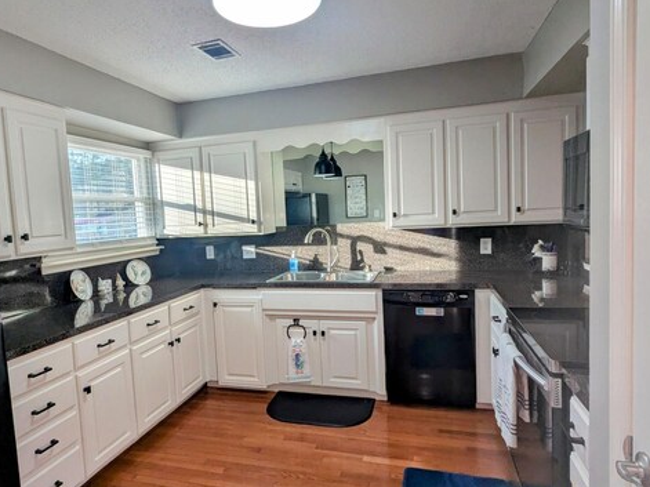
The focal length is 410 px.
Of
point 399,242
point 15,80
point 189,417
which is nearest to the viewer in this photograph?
point 15,80

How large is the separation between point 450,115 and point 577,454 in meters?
2.30

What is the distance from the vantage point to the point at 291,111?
10.6 ft

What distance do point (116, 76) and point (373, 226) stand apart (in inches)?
87.0

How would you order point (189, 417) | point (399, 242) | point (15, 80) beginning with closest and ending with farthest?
point (15, 80) → point (189, 417) → point (399, 242)

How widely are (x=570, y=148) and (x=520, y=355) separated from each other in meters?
0.96

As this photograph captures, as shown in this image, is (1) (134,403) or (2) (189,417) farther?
(2) (189,417)

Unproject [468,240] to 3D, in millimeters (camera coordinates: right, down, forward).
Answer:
(1101, -22, 3289)

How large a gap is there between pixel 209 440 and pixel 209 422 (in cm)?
23

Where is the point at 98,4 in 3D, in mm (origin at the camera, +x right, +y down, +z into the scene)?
(-1036, -1092, 1803)

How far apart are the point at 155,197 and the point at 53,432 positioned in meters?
2.18

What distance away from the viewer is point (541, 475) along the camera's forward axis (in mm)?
1610

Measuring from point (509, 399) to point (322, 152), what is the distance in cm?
229

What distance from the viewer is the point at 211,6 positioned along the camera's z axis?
1.89m

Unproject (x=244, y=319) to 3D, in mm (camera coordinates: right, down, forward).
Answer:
(-623, 585, 3133)

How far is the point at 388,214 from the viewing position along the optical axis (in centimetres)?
315

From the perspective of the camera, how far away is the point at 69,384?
194 centimetres

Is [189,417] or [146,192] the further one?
[146,192]

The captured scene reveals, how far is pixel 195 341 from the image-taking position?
307cm

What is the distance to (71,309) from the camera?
2.45 metres

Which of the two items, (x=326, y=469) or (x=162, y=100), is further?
(x=162, y=100)

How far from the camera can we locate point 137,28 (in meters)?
2.04

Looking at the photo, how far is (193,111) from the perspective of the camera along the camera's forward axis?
340 centimetres
